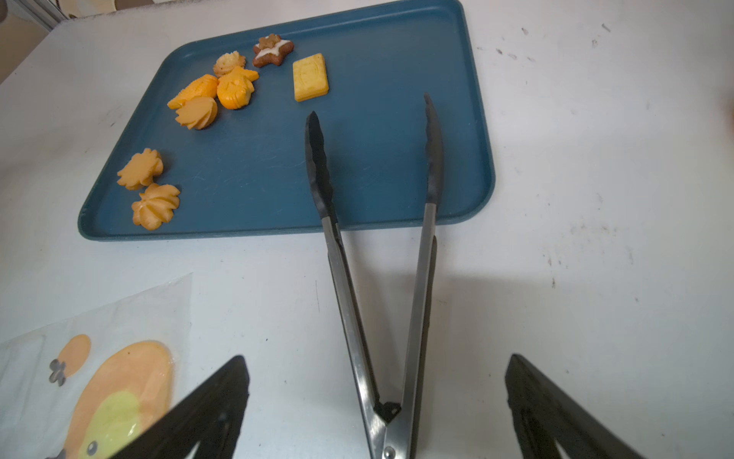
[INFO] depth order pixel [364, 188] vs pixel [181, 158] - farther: pixel [181, 158]
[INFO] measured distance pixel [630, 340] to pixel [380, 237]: 16.1 cm
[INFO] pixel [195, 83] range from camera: 29.9 cm
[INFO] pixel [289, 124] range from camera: 26.8 cm
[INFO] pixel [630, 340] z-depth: 14.8 cm
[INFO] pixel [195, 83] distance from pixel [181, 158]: 9.1 cm
